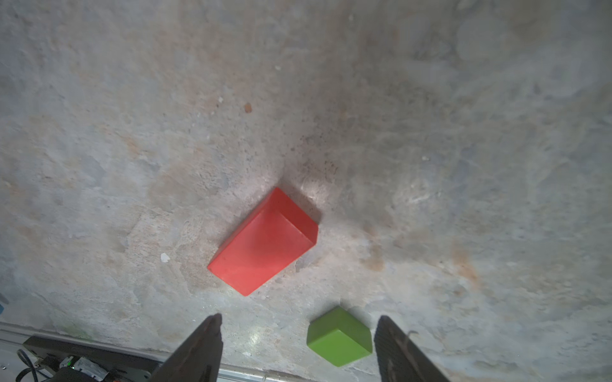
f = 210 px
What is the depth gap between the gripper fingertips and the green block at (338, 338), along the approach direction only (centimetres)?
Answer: about 1.9 cm
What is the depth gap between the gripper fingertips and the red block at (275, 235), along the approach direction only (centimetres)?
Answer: about 2.2 cm
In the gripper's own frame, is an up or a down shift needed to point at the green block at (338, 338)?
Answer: down
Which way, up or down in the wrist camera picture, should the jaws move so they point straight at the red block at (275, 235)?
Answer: up
